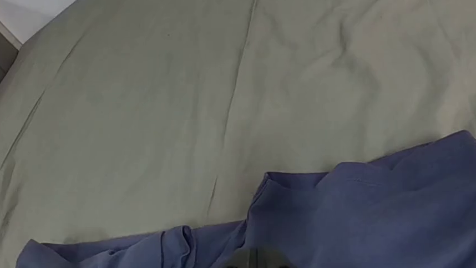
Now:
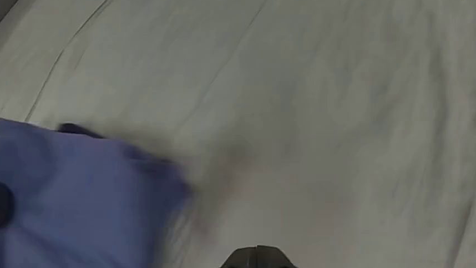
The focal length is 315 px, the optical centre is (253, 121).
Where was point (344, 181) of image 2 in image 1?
[137, 207]
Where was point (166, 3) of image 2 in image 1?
[55, 121]
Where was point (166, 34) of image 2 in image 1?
[55, 145]
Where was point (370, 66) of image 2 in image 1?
[156, 127]
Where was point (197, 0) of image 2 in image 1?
[72, 114]
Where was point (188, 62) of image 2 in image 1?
[66, 160]
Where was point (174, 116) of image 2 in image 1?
[59, 197]
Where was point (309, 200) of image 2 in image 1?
[120, 225]
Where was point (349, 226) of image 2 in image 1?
[139, 234]
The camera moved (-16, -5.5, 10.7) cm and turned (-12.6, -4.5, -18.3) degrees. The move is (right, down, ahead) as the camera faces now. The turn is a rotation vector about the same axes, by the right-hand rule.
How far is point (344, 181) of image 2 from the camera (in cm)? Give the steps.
In image 1: (137, 207)
Lens distortion: too large to triangulate
Depth ≈ 19.7 cm
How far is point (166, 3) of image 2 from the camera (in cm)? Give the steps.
In image 1: (55, 121)
Lens distortion: too large to triangulate
Depth ≈ 36.8 cm
